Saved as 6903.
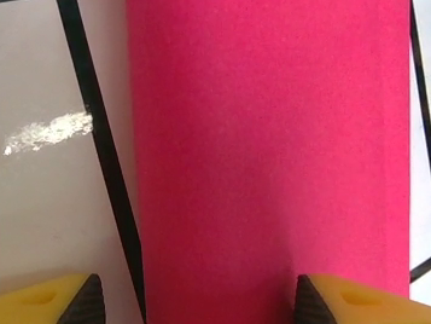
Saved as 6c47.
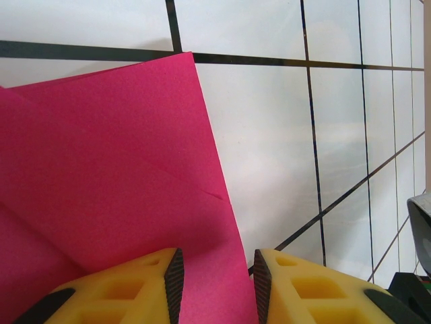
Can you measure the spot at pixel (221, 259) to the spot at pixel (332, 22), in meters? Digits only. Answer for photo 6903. 0.058
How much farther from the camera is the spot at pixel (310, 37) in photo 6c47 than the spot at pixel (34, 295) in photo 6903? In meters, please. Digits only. 0.086
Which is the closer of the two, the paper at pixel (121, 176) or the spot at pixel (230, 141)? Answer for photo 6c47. paper at pixel (121, 176)
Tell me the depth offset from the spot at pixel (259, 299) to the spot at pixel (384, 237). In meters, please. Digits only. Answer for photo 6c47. 0.203
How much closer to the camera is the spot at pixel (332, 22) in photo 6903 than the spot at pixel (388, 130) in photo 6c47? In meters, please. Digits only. 0.183
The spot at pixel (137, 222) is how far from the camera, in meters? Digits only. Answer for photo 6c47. 0.084
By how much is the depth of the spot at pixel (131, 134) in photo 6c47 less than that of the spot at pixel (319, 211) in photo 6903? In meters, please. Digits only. 0.024
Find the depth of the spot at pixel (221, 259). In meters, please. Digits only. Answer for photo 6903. 0.091
